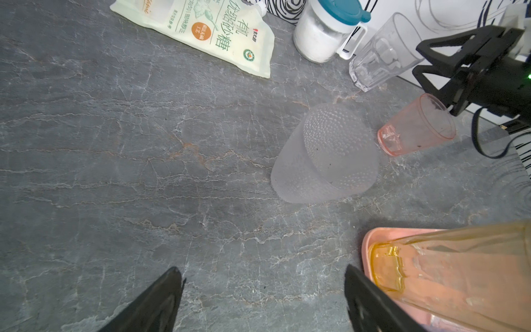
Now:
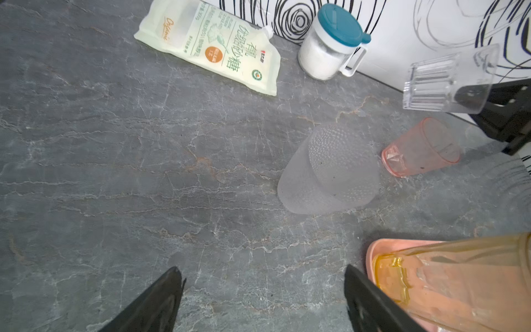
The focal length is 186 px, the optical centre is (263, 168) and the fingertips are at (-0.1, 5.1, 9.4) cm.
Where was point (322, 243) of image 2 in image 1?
[317, 232]
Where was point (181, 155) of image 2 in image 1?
[165, 141]
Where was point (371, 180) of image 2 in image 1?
[369, 166]
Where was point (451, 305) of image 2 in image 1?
[446, 293]
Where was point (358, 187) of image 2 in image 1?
[356, 174]
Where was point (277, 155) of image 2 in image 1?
[270, 141]
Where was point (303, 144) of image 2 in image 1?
[298, 127]
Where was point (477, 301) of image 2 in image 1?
[472, 290]
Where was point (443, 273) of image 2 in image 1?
[438, 263]
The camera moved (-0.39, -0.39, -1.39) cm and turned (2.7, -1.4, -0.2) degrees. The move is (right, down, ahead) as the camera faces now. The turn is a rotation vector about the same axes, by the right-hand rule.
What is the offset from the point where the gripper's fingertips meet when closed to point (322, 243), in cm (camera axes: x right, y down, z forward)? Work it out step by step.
Same point in image 1: (317, 232)
Lens distortion: small
Corrected for the turn = (317, 232) rotated by (-2.7, 1.4, 0.2) degrees = (323, 243)
Shift in x = 323 - 322 = 1 px, too small to triangulate
Depth ~ 23.9 cm
Right of the camera ~ 7.5 cm
Down from the camera ~ 8.9 cm
Offset = (right, down, depth) - fingertips = (7.5, 8.9, 23.9) - (-0.1, 5.1, 9.4) = (7.6, 3.8, 14.5) cm
Would closing now pinch that exact spot? no
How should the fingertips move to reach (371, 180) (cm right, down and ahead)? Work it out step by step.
Same point in image 1: (369, 166)
Lens distortion: small
Corrected for the turn = (369, 166) rotated by (-2.7, 1.4, 0.2) degrees = (375, 175)
Shift in y = 175 - 180 = -5 px, too small to triangulate
Depth ~ 17.0 cm
Right of the camera = (x - centre x) * depth / focal length = (371 - 263) * 17.0 / 186 = 9.9 cm
Down from the camera = (y - centre y) * depth / focal length = (180 - 168) * 17.0 / 186 = 1.1 cm
Offset = (right, down, depth) - fingertips = (9.9, 1.1, 17.0) - (-0.1, 5.1, 9.4) = (10.0, -4.0, 7.6) cm
Would closing now pinch that exact spot? no
